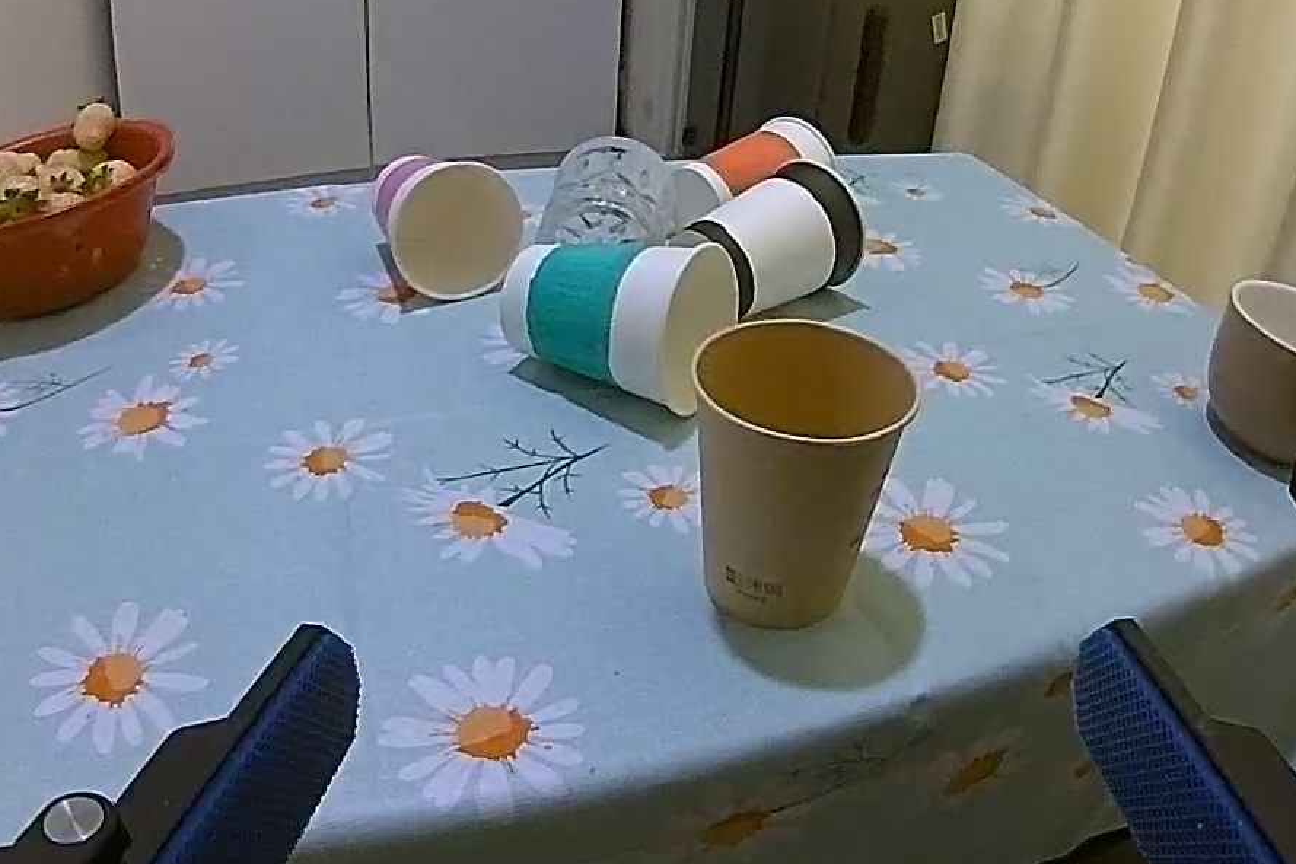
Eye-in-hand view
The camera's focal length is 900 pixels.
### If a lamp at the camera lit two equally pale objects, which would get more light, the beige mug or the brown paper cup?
the brown paper cup

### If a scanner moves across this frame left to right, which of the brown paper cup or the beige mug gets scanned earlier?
the brown paper cup

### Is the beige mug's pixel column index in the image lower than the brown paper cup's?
no

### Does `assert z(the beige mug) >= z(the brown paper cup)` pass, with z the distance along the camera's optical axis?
yes

